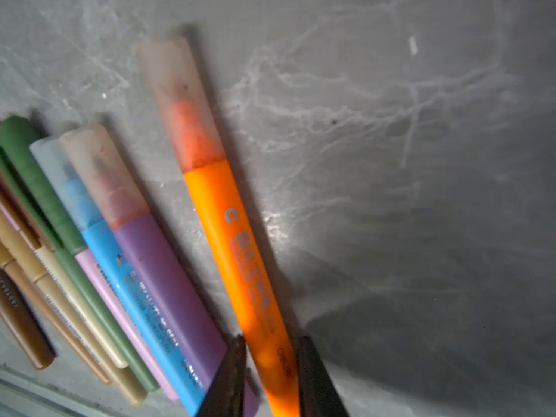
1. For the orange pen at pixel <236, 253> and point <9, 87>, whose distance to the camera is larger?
Point <9, 87>
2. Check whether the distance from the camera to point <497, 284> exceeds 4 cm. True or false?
True
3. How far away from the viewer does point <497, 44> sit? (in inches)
2.3 in
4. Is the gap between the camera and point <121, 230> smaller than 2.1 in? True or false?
False
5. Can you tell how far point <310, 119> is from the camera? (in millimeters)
76 mm
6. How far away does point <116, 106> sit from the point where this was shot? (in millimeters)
94 mm
